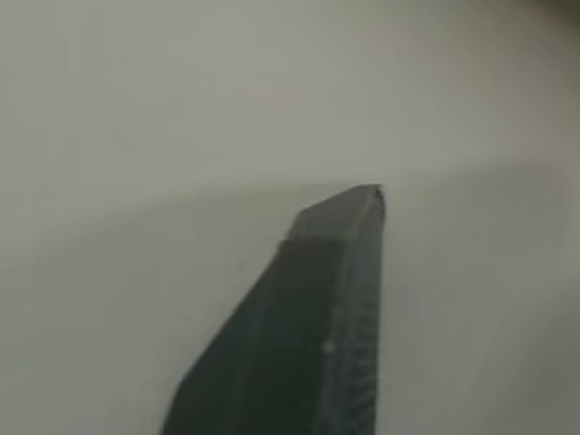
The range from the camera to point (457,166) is 11 centimetres.
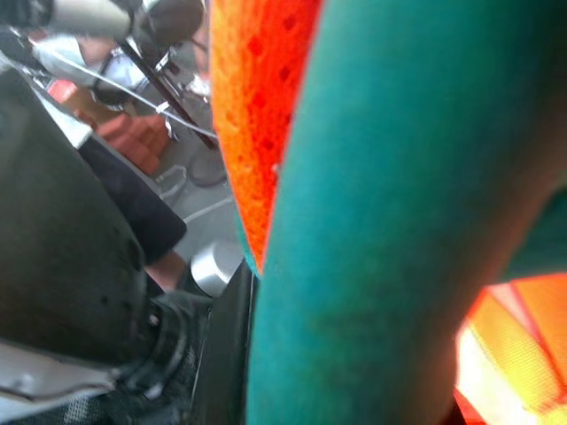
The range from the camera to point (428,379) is 8 centimetres.
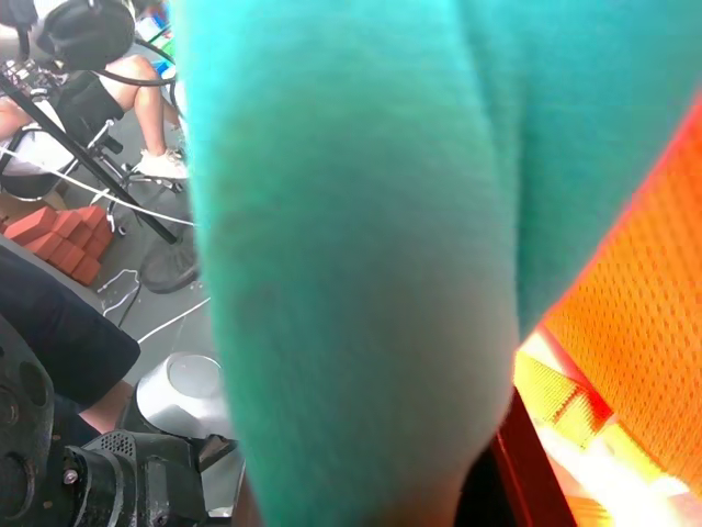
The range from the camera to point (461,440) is 6 centimetres.
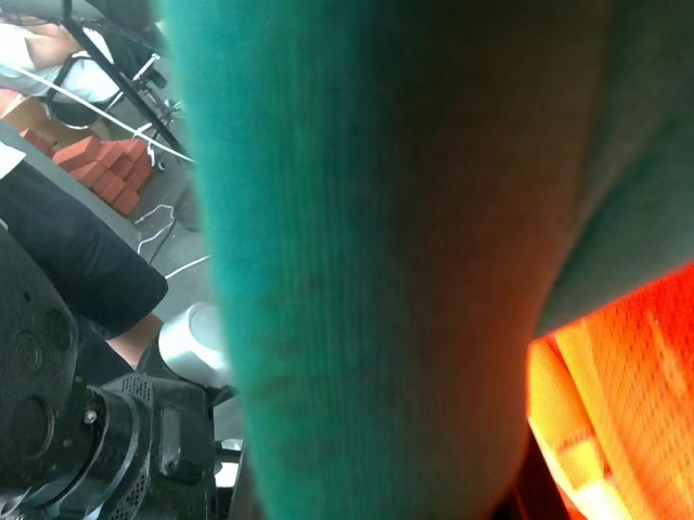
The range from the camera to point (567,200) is 7 centimetres.
